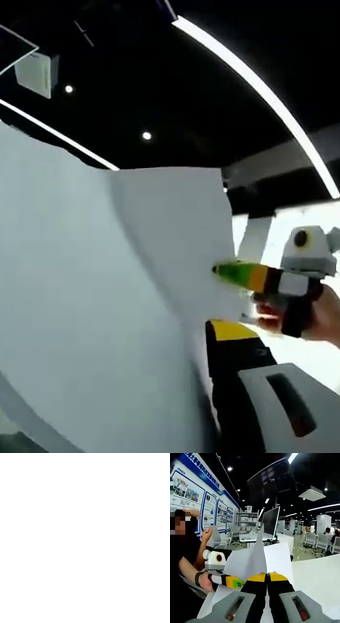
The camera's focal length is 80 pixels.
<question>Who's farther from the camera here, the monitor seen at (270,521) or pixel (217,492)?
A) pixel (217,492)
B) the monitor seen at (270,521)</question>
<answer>A</answer>
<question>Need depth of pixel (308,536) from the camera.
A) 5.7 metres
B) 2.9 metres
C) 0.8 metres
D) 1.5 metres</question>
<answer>B</answer>
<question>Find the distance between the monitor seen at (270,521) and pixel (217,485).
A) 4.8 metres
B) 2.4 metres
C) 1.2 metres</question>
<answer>B</answer>
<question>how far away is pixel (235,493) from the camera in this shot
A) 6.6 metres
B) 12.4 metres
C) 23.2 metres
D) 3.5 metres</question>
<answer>D</answer>
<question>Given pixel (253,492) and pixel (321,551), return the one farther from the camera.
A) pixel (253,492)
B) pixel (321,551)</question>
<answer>B</answer>
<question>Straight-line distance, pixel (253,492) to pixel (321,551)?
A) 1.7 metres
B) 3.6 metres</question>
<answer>B</answer>
